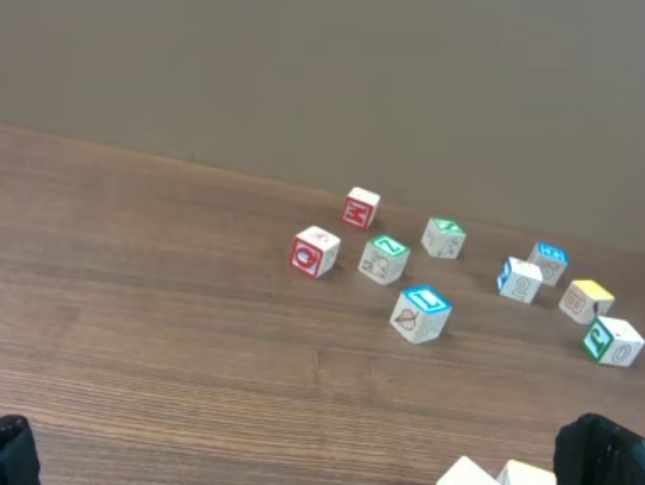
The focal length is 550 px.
> If you widened the canvas to add room next to the cream cube seen at 588,299 on the side away from the numeral cube seen at 314,249, which edge would you extend, left or right?
A: left
B: right
B
> In a horizontally flipped copy of this photo, which side of the numeral cube seen at 314,249 would the cream cube seen at 588,299 be on: left or right?
A: right
B: left
B
